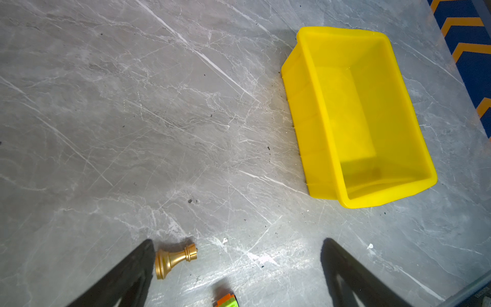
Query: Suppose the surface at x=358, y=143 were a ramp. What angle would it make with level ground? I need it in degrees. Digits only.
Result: 2
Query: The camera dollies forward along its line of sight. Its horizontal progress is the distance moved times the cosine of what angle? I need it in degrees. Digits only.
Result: 70
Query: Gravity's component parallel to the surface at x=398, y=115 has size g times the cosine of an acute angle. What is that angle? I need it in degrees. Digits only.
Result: 1
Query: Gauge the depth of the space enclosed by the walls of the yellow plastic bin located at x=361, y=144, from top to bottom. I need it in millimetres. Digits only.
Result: 73
